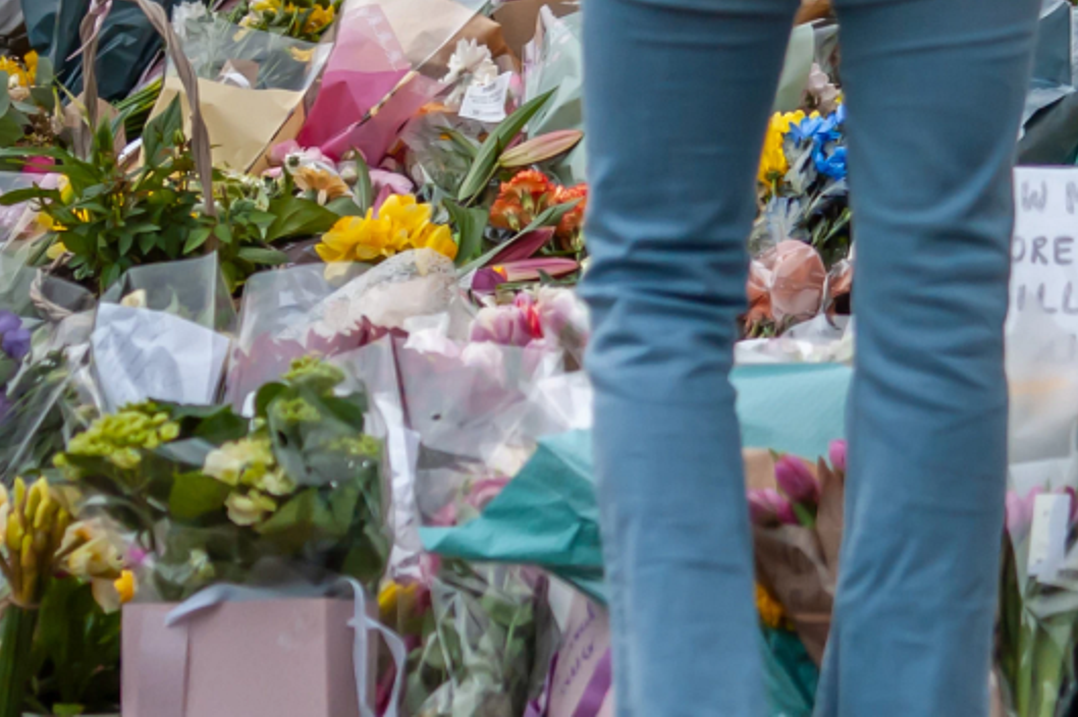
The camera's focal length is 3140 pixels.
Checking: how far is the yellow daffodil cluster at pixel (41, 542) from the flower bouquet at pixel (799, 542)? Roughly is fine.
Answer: Roughly 2 feet.
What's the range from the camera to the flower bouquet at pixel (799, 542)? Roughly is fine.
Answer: Close to 8 feet.
